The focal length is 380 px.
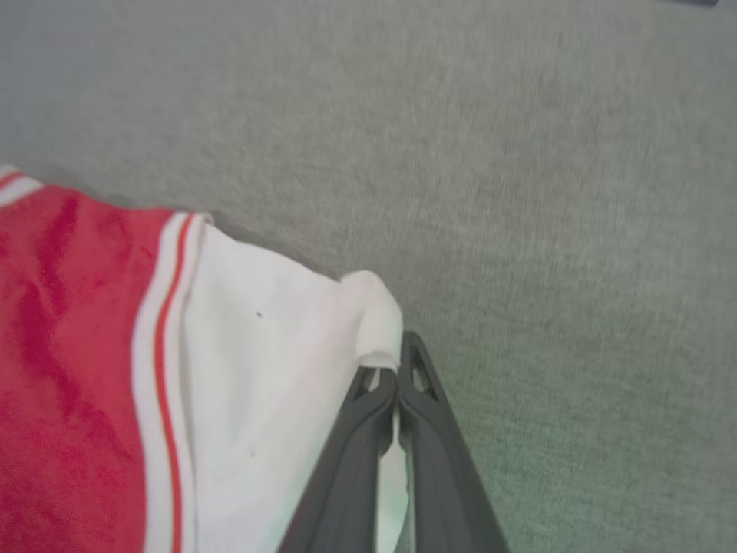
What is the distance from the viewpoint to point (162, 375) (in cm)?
12.8

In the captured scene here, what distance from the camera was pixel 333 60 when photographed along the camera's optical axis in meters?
0.17

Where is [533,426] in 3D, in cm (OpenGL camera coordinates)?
(5.5, -5.0, -12.3)

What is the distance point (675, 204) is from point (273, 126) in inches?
6.44

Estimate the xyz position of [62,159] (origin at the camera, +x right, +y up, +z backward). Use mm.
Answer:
(-143, 55, -181)

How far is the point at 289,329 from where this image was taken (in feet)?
0.43

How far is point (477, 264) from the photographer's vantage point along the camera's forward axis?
0.14m

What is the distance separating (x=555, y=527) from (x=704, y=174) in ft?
0.45

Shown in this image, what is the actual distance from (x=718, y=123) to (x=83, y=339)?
252 millimetres

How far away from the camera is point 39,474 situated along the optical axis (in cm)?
13.0

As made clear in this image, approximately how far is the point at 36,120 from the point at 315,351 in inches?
7.51

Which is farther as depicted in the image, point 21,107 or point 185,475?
point 21,107

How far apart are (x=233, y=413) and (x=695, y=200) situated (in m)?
0.18

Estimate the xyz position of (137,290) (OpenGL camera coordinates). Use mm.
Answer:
(-81, -5, -137)

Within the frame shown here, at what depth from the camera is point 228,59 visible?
180 mm

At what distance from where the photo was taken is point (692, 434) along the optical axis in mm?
116

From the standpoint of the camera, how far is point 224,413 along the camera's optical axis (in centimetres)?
12.7

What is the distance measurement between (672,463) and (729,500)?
0.83 inches

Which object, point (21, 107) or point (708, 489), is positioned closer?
point (708, 489)

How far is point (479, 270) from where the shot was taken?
5.40 inches
